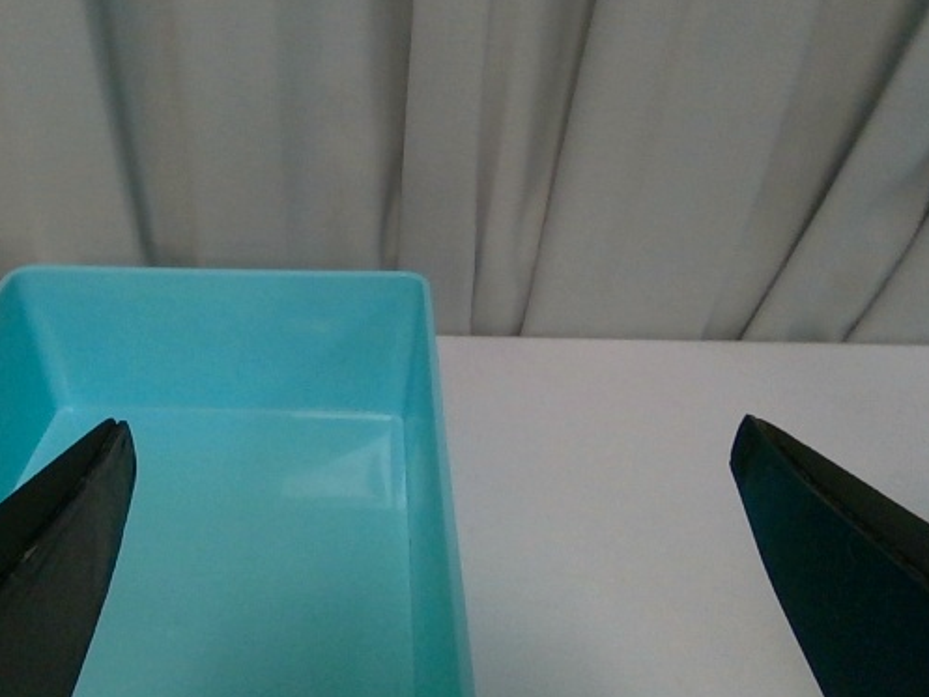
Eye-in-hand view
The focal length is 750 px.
Compared with the fingertips, the rectangular turquoise plastic bin at pixel [286, 574] sits off to the side by 4 cm to the left.
As shown by the wrist cam, the gripper reaches the rectangular turquoise plastic bin at pixel [286, 574] in aim by moving down.
Ignoring sideways offset, the rectangular turquoise plastic bin at pixel [286, 574] is ahead of the fingertips along the tool axis by 17 cm.
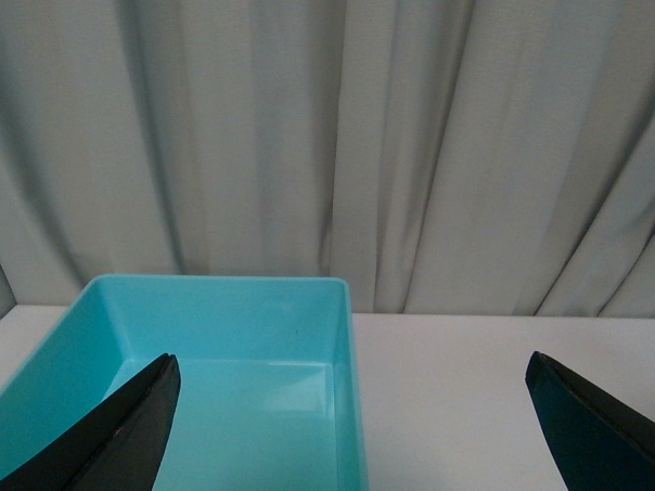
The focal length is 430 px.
Compared with the fingertips, the rectangular turquoise plastic bin at pixel [266, 443] sits off to the side by 4 cm to the left.
As shown by the wrist cam, the gripper reaches the rectangular turquoise plastic bin at pixel [266, 443] in aim by moving down.
Ignoring sideways offset, the rectangular turquoise plastic bin at pixel [266, 443] is ahead of the fingertips along the tool axis by 17 cm.
